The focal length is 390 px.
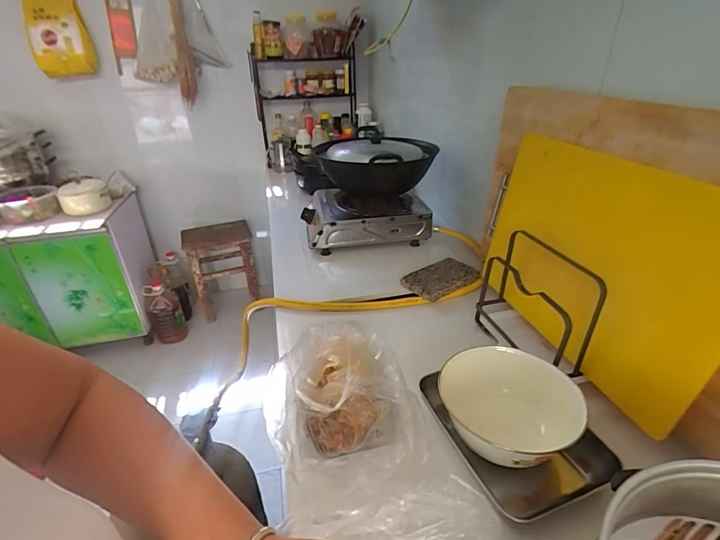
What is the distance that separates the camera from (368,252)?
114.8 cm

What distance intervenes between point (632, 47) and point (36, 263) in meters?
2.25

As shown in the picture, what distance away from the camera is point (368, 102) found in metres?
1.83

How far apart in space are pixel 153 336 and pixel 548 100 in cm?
206.1

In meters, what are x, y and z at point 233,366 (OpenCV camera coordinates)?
(-0.658, 0.501, 2.008)

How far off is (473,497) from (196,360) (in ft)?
6.08

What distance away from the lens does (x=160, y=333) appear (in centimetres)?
204.9

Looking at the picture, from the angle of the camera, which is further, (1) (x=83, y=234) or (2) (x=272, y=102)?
(2) (x=272, y=102)

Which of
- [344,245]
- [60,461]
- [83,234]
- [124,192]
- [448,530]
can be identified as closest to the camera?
[60,461]

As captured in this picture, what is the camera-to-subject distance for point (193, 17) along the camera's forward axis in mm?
1783

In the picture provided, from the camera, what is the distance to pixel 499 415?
636 millimetres

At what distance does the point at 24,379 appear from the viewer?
0.926ft

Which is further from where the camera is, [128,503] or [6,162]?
[6,162]

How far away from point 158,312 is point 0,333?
6.246 ft

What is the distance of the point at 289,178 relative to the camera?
1.95 m

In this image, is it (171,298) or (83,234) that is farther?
(171,298)

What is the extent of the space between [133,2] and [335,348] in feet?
6.61

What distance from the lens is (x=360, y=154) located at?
1.02m

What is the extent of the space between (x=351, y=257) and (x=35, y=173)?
1.73 meters

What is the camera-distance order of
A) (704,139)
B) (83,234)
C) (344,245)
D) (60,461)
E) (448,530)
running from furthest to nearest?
(83,234) > (344,245) > (704,139) > (448,530) > (60,461)

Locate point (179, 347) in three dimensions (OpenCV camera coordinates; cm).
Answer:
(-97.8, 42.1, 208.2)

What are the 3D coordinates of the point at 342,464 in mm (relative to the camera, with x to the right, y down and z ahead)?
(-24, 256, 507)

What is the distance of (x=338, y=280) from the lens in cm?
117.4
